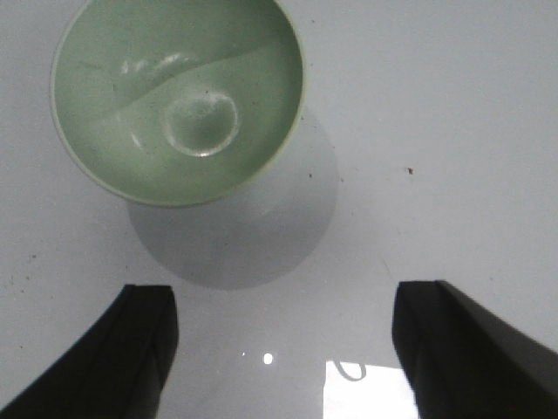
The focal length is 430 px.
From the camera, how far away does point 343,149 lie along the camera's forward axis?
0.924 feet

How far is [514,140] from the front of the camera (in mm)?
279

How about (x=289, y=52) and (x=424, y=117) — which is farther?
(x=424, y=117)

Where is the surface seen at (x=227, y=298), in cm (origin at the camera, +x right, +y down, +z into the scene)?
(-3.1, 6.1, 26.8)

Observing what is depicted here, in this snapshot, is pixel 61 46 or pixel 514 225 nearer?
pixel 61 46

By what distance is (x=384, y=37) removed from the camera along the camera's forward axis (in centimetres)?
29.5

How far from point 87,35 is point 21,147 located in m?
0.093

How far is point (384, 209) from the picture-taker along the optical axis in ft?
0.898

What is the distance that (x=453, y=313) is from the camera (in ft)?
0.306

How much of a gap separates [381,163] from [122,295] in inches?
8.24

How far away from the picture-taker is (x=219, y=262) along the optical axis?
0.271 m

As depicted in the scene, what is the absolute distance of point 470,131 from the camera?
0.281 meters

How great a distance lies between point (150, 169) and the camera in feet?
0.901

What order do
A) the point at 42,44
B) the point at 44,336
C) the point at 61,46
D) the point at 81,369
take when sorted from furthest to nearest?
the point at 42,44, the point at 44,336, the point at 61,46, the point at 81,369

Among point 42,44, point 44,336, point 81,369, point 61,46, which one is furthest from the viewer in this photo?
point 42,44

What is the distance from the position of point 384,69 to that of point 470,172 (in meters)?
0.088

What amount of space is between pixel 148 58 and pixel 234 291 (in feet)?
0.526

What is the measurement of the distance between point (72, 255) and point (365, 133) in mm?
204

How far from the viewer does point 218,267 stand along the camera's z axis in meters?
0.271

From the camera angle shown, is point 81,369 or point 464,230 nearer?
point 81,369

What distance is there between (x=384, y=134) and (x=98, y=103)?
18.0 centimetres

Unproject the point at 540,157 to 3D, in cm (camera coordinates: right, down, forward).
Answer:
(16.9, -2.7, 27.7)

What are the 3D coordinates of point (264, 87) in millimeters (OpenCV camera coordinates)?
(-7, -70, 271)
